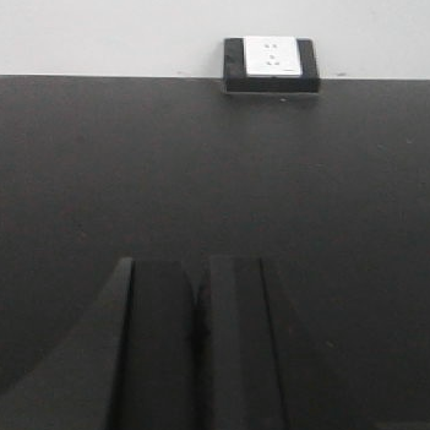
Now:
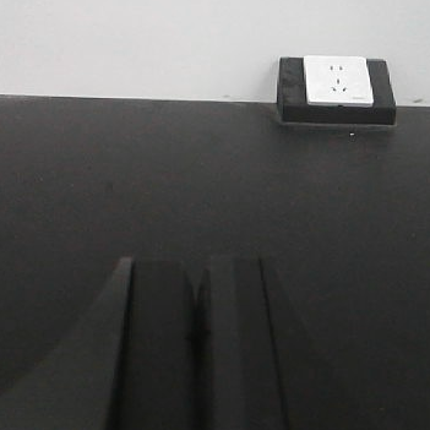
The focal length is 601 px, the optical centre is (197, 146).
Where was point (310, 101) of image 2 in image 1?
[249, 73]
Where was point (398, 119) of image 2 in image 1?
[322, 88]
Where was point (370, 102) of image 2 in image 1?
[299, 73]
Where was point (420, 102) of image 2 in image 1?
[343, 75]
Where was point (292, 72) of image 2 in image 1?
[234, 50]
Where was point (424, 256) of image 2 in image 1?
[323, 179]
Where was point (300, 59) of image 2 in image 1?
[241, 39]
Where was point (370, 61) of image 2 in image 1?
[299, 40]
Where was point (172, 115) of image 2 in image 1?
[132, 88]
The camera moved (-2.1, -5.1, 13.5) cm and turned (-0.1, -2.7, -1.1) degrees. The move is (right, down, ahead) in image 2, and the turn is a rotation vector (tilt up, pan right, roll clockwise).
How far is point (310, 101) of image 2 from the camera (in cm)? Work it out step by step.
Same point in image 1: (249, 73)
Lens distortion: small
With the camera's turn undone = (249, 73) rotated by (0.1, 2.7, 1.1) degrees = (279, 73)
Disparity in x = 279 - 310 = -31 px
Pixels from centre = 279 - 197 = 82 px
Depth = (focal length × move right - pixels from centre × move ahead) / disparity = (601 × (-2.1) - 82 × 13.5) / (-31) = (-1262.1 - 1107) / (-31) = -2369.1 / (-31) = 76.4 cm
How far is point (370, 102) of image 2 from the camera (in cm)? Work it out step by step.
Same point in image 1: (299, 73)
Lens distortion: small
With the camera's turn undone = (299, 73) rotated by (0.1, 2.7, 1.1) degrees = (330, 74)
Disparity in x = 330 - 370 = -40 px
Pixels from centre = 330 - 197 = 133 px
Depth = (focal length × move right - pixels from centre × move ahead) / disparity = (601 × (-2.1) - 133 × 13.5) / (-40) = (-1262.1 - 1795.5) / (-40) = -3057.6 / (-40) = 76.4 cm
